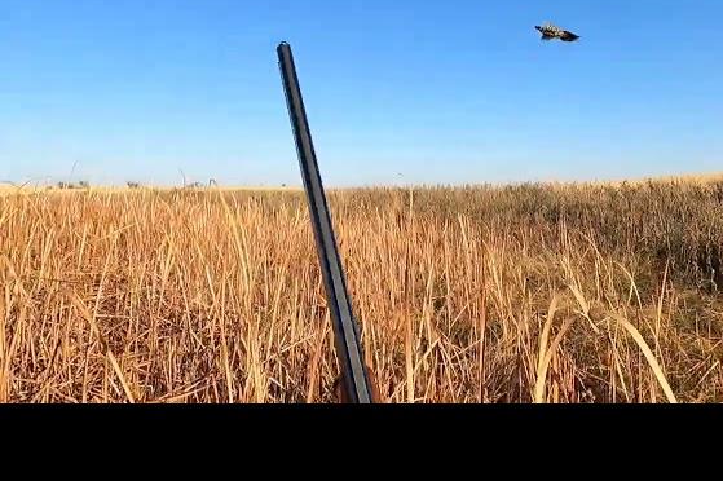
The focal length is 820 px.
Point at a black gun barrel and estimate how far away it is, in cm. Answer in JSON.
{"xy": [325, 241], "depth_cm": 90.7}
